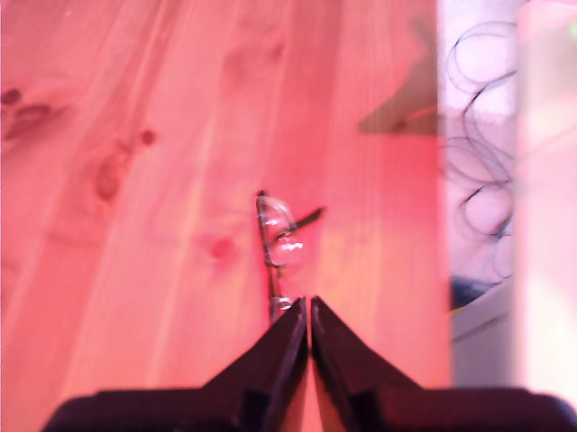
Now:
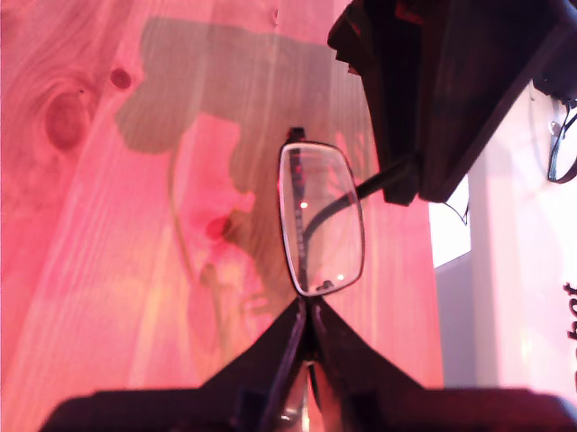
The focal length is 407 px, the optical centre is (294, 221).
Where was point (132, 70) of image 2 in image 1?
[157, 129]
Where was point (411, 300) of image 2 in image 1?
[414, 304]
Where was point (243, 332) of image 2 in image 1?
[241, 336]
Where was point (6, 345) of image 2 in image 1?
[67, 346]
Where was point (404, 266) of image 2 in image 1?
[407, 271]
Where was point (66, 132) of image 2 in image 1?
[108, 186]
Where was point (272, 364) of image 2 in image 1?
on the gripper
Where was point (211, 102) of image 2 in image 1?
[220, 142]
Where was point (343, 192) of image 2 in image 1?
moved
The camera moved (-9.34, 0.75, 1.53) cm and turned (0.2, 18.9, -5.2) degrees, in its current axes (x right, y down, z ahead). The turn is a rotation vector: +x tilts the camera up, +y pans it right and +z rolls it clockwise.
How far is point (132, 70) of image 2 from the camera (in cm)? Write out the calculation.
Same point in image 1: (157, 129)
Lens distortion: small
Without the rotation = (157, 129) rotated by (-0.2, -18.9, 5.2) degrees = (-6, 92)
Parallax in x = -6 - 132 = -138 px
Pixels from centre = -6 - 294 = -300 px
Depth = (focal length × move right - pixels from centre × move ahead) / parallax = (407 × (-9.34) - (-300) × 1.53) / (-138) = (-3801.38 - (-459)) / (-138) = -3342.38 / (-138) = 24.2 cm
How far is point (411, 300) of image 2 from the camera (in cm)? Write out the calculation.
Same point in image 1: (414, 304)
Lens distortion: small
Without the rotation = (414, 304) rotated by (-0.2, -18.9, 5.2) degrees = (269, 307)
Parallax in x = 269 - 411 = -142 px
Pixels from centre = 269 - 294 = -25 px
Depth = (focal length × move right - pixels from centre × move ahead) / parallax = (407 × (-9.34) - (-25) × 1.53) / (-142) = (-3801.38 - (-38.25)) / (-142) = -3763.13 / (-142) = 26.5 cm
